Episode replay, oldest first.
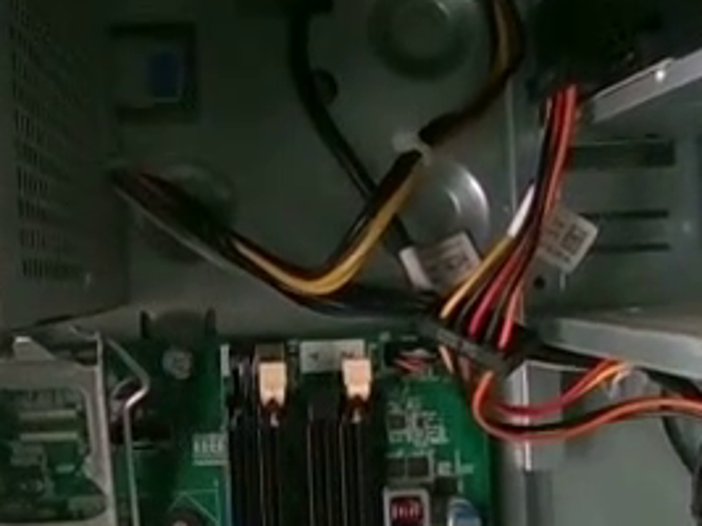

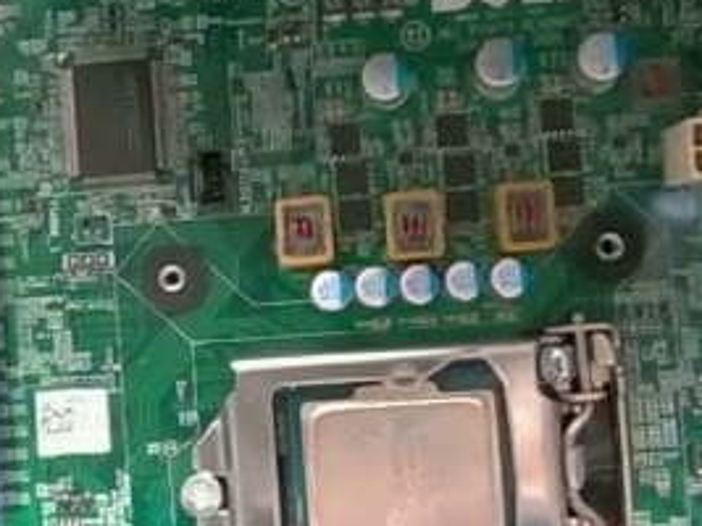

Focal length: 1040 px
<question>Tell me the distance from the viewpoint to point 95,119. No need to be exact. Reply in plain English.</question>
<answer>About 7 inches from the camera.</answer>
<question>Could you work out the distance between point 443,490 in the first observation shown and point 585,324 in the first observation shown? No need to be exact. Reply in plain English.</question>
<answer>3 inches or so.</answer>
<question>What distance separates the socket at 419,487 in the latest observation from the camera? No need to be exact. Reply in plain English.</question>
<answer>7 inches, roughly.</answer>
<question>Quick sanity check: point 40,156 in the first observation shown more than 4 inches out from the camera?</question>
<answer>yep</answer>
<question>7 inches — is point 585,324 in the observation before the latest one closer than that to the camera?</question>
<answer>nope</answer>
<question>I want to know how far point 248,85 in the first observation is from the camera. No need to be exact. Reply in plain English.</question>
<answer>Approximately 11 inches.</answer>
